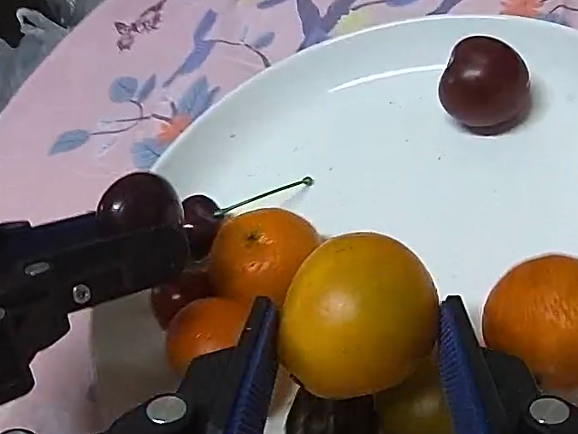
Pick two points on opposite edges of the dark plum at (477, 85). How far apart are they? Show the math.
True span ≈ 4.0 cm
Edge pixels: (439, 85), (530, 85)
Apparent span = 530 − 439 = 91 px
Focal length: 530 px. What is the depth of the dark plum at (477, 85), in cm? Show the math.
Depth = focal length × true span ÷ apparent span = 530 × 4.0 ÷ 91 = 23.3 cm
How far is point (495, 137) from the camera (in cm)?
22.9
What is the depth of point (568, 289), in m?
0.13
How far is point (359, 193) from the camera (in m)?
0.23
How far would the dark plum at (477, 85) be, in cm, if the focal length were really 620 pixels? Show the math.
Depth = focal length × true span ÷ apparent span = 620 × 4.0 ÷ 91 = 27.3 cm
